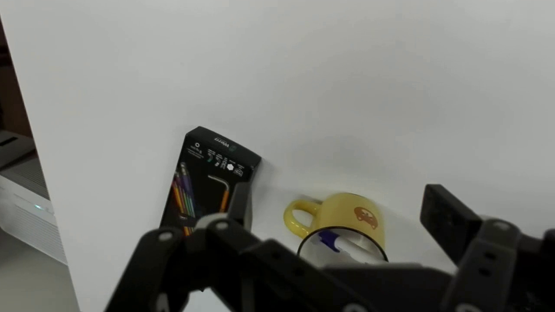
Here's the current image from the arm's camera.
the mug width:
10 centimetres.
